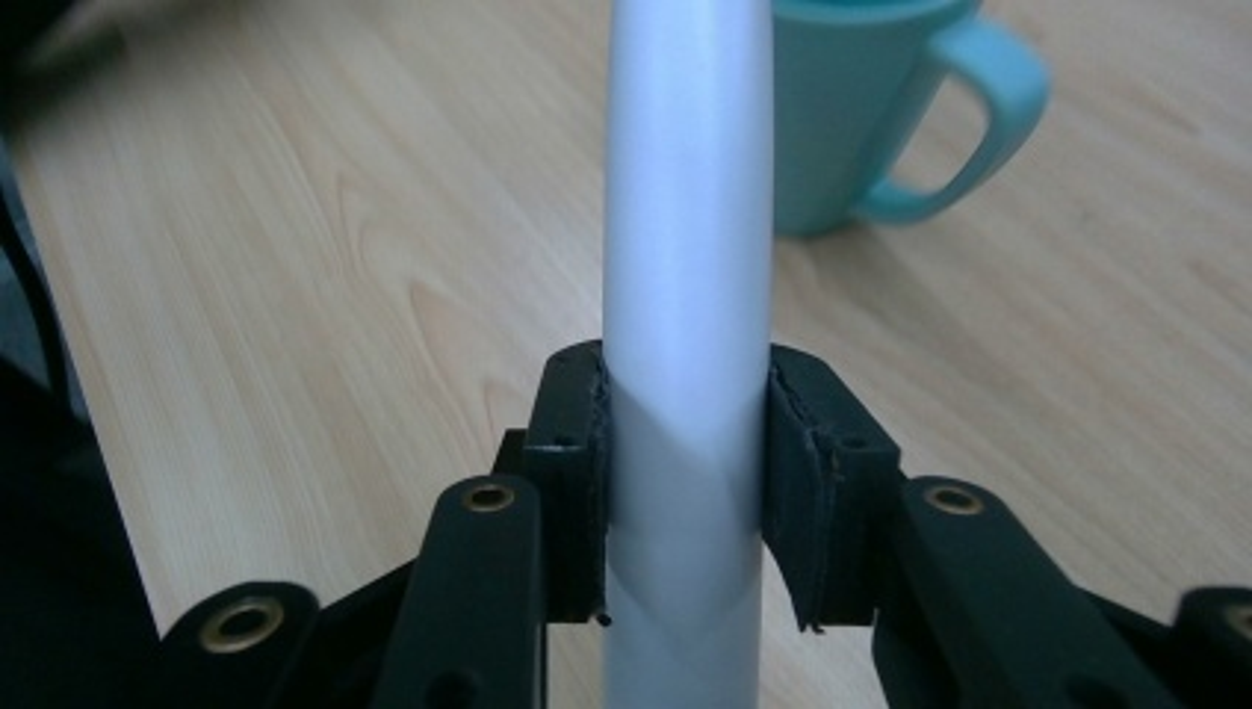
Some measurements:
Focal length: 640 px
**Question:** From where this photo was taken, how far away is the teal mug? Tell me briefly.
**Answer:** The teal mug sits about 6.6 inches away.

